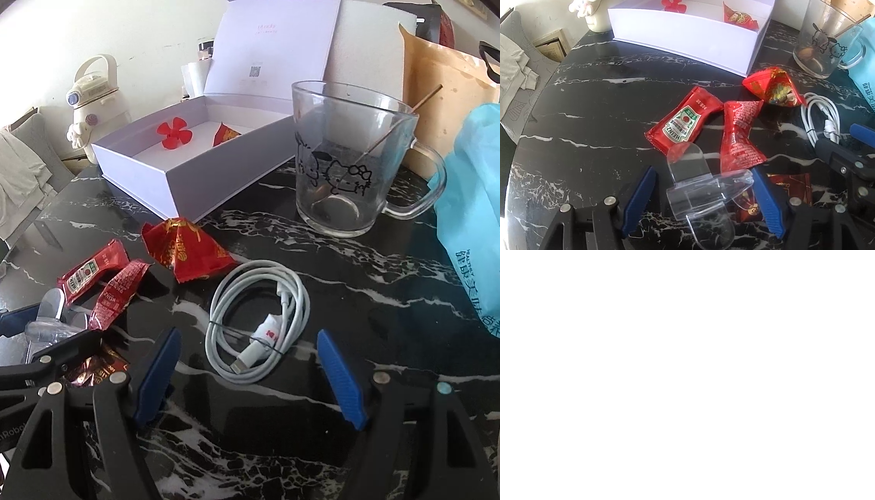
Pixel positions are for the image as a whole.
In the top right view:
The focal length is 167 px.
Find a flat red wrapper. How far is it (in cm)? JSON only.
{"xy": [787, 183], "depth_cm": 11.2}
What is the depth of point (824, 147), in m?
0.11
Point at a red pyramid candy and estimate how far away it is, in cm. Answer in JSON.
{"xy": [773, 87], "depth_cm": 14.6}
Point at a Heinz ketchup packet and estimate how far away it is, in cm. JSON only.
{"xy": [683, 121], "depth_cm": 14.1}
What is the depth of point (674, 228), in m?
0.10
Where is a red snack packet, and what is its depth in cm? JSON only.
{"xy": [740, 137], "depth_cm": 13.2}
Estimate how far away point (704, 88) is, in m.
0.17
